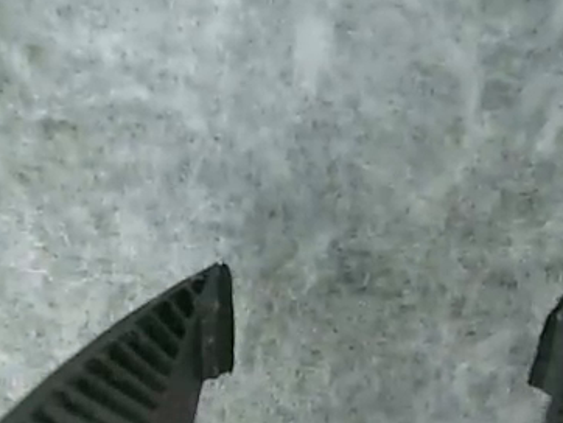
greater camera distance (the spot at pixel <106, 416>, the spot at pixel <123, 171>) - the spot at pixel <123, 171>
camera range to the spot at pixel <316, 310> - 0.15 meters
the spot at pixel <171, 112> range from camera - 0.14 meters
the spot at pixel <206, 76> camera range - 0.14 meters
